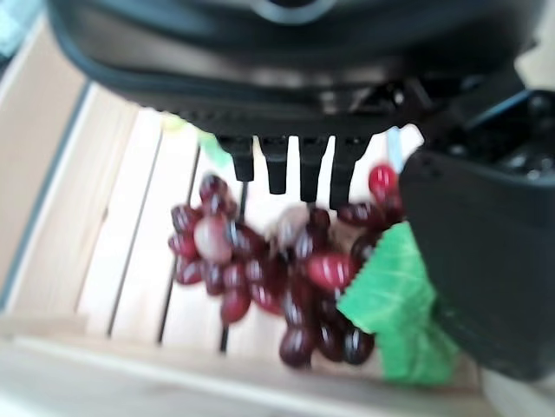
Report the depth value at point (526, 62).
Roughly 138 millimeters.

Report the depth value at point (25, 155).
Roughly 270 millimeters.

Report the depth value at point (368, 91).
Roughly 57 millimeters.

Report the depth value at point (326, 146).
Roughly 109 millimeters.

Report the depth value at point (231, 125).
Roughly 75 millimeters.

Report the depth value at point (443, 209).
Roughly 64 millimeters.

